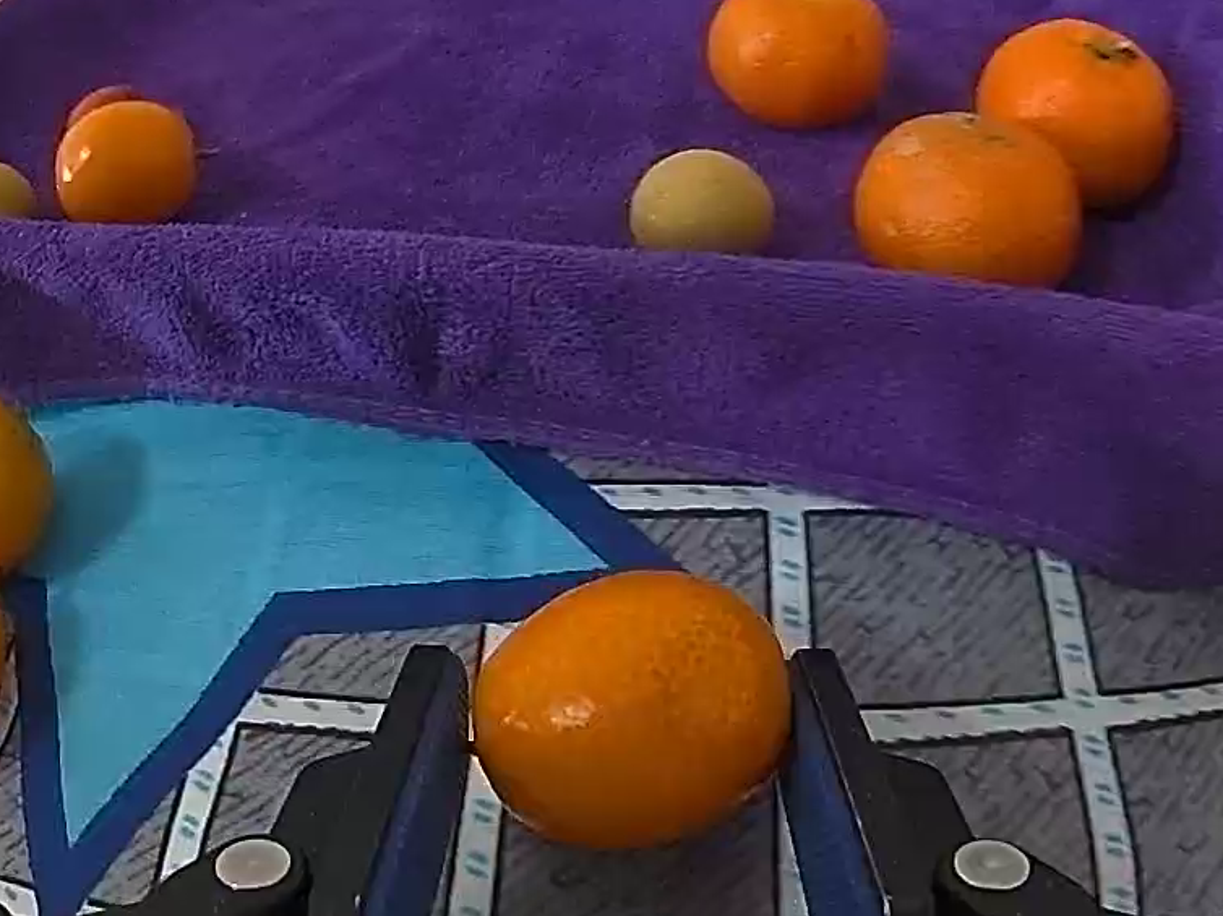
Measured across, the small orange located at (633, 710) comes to 0.03 m.
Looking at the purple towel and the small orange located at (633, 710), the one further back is the purple towel.
